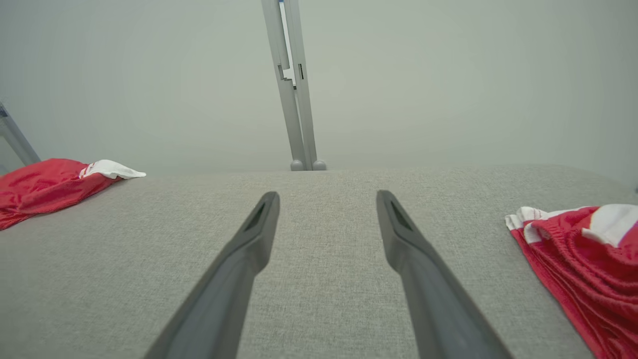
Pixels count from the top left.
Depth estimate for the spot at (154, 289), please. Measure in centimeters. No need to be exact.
23cm
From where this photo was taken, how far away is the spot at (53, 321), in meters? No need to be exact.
0.21m
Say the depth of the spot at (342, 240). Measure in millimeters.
259mm
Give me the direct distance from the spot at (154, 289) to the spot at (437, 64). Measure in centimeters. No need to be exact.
64cm
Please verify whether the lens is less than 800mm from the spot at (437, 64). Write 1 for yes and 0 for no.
1
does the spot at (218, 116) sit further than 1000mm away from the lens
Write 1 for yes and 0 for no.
0
